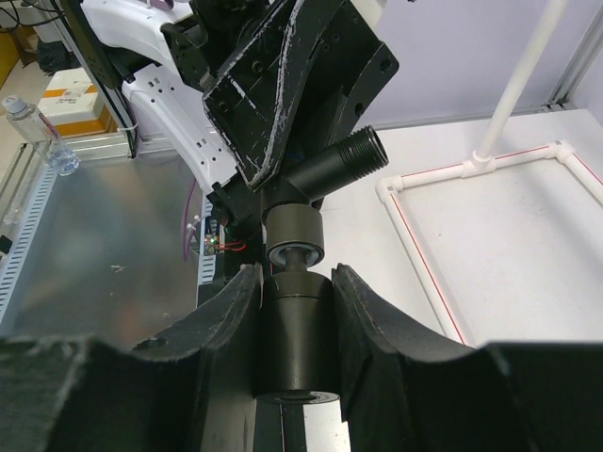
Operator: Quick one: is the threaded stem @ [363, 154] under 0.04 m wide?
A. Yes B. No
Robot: A
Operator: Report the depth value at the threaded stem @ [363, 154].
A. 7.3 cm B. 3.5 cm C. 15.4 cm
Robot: C
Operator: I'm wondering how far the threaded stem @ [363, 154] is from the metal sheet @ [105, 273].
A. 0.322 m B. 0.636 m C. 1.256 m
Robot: B
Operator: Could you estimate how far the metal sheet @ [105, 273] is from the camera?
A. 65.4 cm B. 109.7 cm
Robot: A
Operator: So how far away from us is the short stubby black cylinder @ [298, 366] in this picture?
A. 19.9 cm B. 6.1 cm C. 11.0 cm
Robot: C
